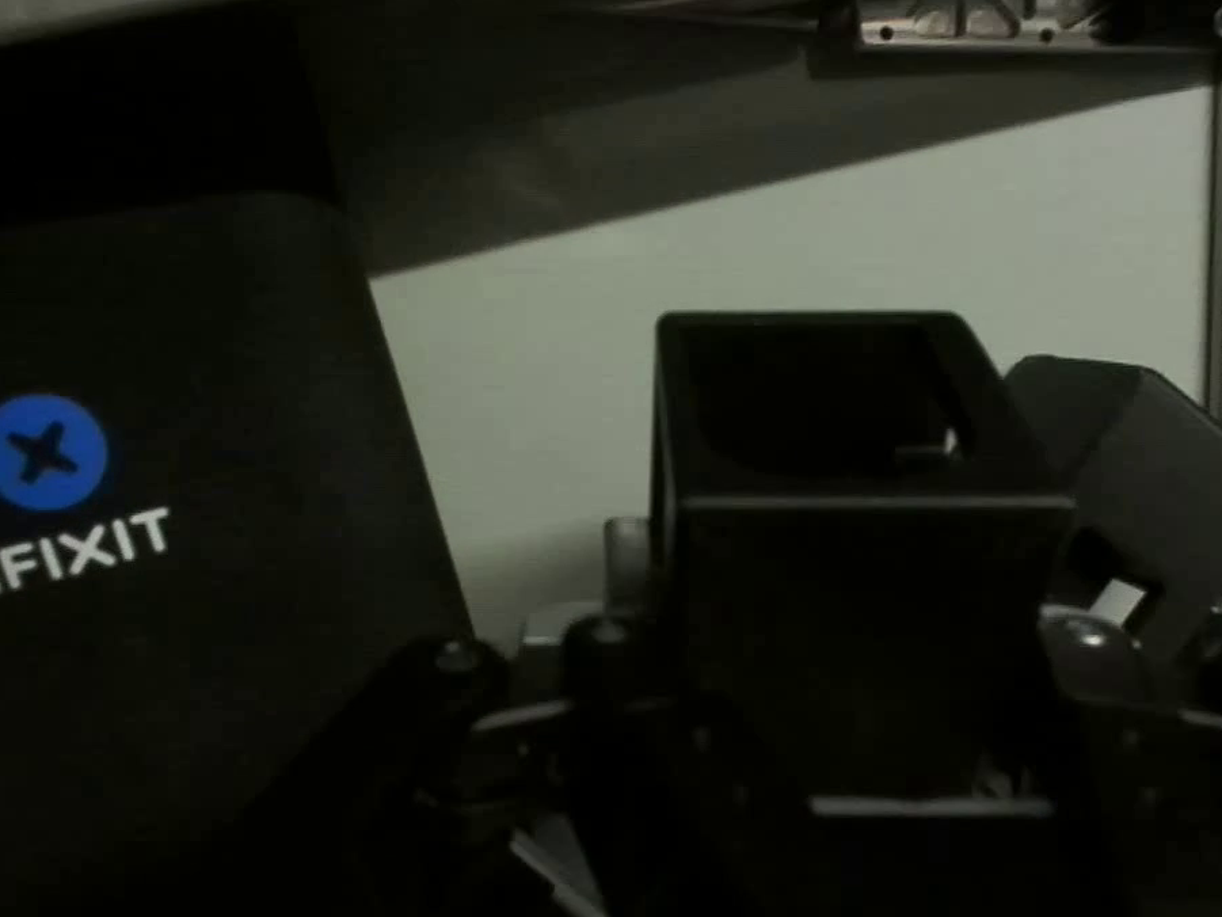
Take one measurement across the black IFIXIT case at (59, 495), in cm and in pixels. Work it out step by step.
True span ≈ 12.2 cm
Opposite edges: (1, 228), (142, 876)
Span in the image = √((142 - 1)² + (876 - 228)²) = 663 px
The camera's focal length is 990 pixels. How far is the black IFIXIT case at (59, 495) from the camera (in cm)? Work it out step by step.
Depth = focal length × true span / span in the image = 990 × 12.2 / 663 = 18.2 cm
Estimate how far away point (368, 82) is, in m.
0.205
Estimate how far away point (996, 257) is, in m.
0.230
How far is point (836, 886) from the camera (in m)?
0.076
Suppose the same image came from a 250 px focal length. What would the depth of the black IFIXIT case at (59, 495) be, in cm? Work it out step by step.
Depth = focal length × true span / span in the image = 250 × 12.2 / 663 = 4.6 cm
